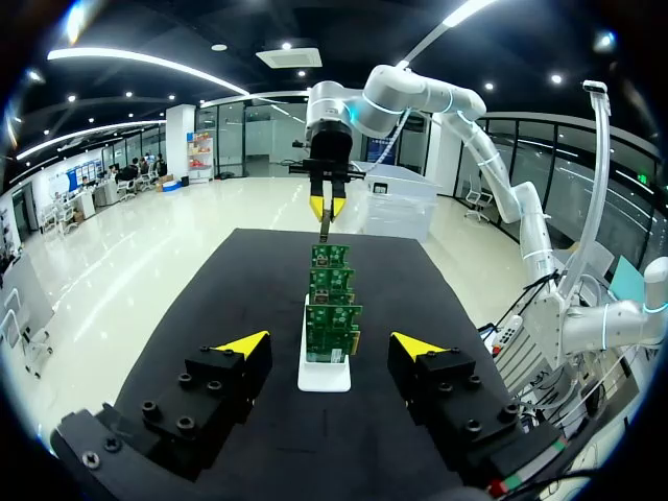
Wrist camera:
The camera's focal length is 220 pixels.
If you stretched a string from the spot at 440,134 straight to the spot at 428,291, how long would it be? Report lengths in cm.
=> I get 525.3 cm.
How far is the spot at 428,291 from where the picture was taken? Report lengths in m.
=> 0.525 m.
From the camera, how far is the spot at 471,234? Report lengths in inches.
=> Roughly 126.7 in from the viewpoint.
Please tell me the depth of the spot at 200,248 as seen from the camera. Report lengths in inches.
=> It's 82.7 in away.
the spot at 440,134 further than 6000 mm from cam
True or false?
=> false
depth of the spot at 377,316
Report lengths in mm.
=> The depth is 440 mm.
